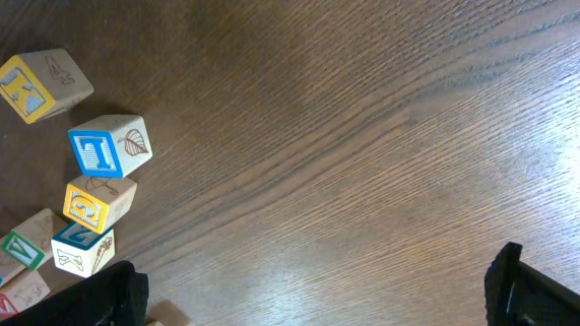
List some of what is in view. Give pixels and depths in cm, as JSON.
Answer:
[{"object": "yellow cube", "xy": [39, 81], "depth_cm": 18.5}, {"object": "blue cube", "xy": [111, 146], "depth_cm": 19.4}]

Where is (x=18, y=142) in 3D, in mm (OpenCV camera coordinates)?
(-204, -15, 253)

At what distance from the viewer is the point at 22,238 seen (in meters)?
0.25

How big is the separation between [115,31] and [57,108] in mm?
57

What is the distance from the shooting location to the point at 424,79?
0.17 meters

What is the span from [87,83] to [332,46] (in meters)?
0.16

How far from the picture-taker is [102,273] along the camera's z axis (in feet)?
0.26

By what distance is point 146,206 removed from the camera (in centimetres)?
25.1

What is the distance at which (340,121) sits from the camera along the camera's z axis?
187 millimetres

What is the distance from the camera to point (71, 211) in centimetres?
22.6

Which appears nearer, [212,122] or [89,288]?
[89,288]

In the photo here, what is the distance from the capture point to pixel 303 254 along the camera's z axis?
23.6 centimetres

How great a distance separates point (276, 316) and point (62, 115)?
0.22 meters

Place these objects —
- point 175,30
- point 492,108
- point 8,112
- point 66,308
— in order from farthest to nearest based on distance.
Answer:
point 8,112
point 175,30
point 492,108
point 66,308

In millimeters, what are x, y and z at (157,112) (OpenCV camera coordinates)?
(-84, -32, 212)

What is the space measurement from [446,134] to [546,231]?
86mm

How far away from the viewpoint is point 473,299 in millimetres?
219

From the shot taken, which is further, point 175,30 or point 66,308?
point 175,30
